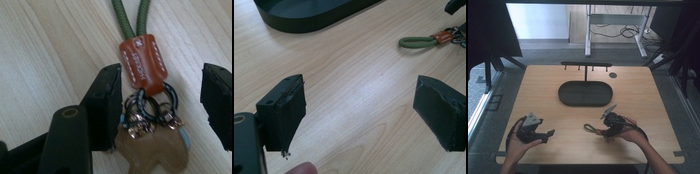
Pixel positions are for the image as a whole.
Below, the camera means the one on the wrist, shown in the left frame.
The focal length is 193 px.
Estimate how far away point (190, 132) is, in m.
0.132
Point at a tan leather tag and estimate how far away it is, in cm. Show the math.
Location: (153, 151)
Edges: (117, 150), (189, 150)
Apparent span = 189 - 117 = 72 px
Real span: about 4.7 cm
Depth = focal length * real span / apparent span = 193 * 4.7 / 72 = 12.6 cm
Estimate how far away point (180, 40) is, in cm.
14.0
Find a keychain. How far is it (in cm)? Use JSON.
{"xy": [143, 94], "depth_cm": 12.6}
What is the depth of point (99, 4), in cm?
14.3
